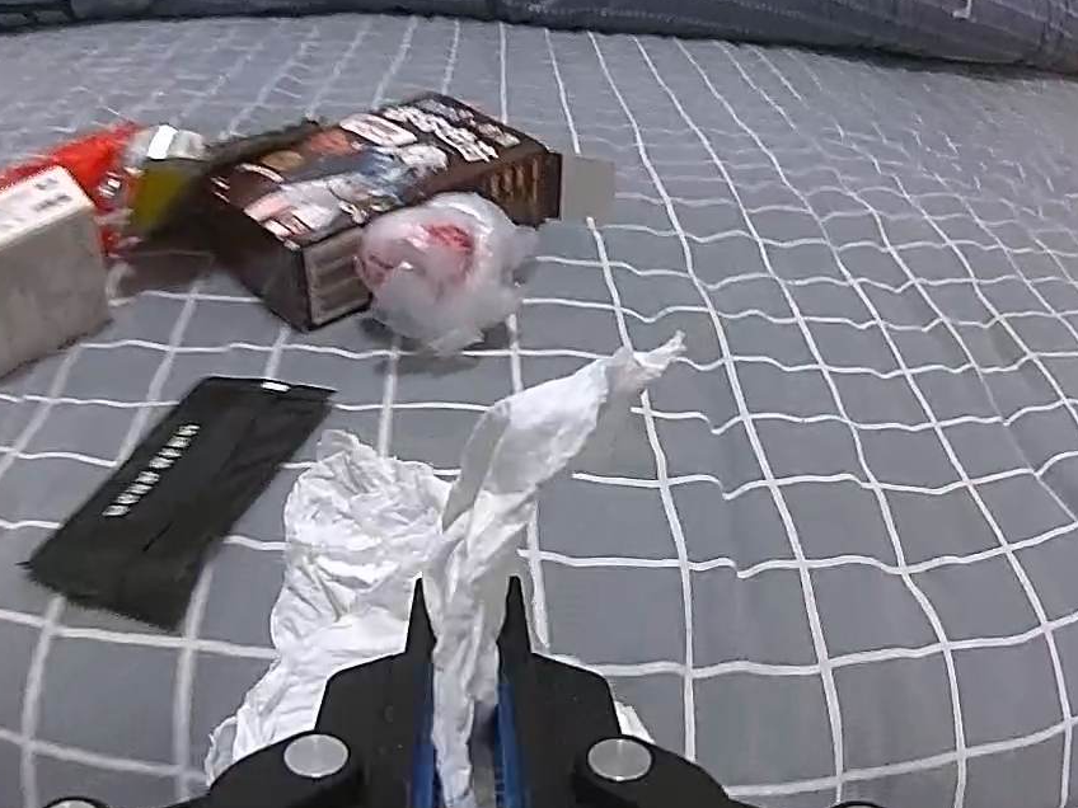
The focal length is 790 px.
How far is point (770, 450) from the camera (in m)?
0.284
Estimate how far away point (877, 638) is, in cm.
22.2
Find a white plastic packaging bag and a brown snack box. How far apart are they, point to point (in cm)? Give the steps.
White plastic packaging bag: pixel (436, 264), depth ≈ 29.3 cm
Brown snack box: pixel (287, 214), depth ≈ 31.6 cm
Difference across the image ≈ 7.0 cm
Depth difference = 31.6 - 29.3 = 2.3 cm
Straight-line distance = sqrt(difference across the image^2 + depth difference^2) = sqrt(7.0^2 + 2.3^2) = 7.4 cm
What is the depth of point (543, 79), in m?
0.656
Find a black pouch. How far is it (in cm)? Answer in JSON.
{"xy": [132, 546], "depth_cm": 22.2}
